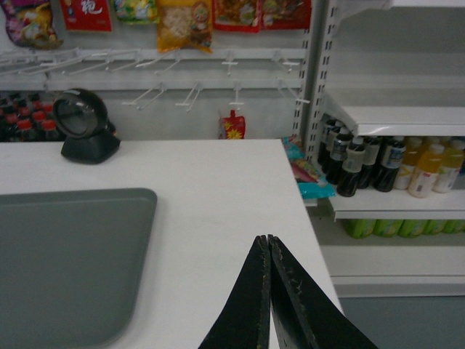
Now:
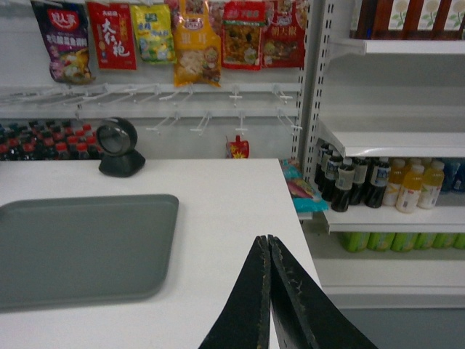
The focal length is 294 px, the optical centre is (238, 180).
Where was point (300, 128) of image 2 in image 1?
[305, 102]
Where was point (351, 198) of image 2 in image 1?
[359, 181]
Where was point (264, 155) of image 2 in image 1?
[263, 132]
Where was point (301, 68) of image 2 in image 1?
[307, 31]
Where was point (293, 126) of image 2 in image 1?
[297, 99]
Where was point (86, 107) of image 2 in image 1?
[55, 77]
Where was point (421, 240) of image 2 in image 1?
[431, 225]
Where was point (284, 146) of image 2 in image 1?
[284, 122]
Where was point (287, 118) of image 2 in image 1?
[289, 91]
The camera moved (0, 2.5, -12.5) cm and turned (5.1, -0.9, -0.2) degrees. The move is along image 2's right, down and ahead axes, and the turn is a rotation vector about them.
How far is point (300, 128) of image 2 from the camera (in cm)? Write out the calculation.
In image 1: (305, 102)
Lens distortion: small
Corrected for the turn = (305, 102) rotated by (-5.1, 0.9, 0.2) degrees = (309, 129)
Disparity in x = 309 − 300 = 9 px, too small to triangulate
Estimated depth ≈ 119.8 cm
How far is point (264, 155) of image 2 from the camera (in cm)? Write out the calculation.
In image 1: (263, 132)
Lens distortion: small
Corrected for the turn = (263, 132) rotated by (-5.1, 0.9, 0.2) degrees = (267, 159)
Disparity in y = 159 − 155 = 4 px, too small to triangulate
Estimated depth ≈ 126.1 cm
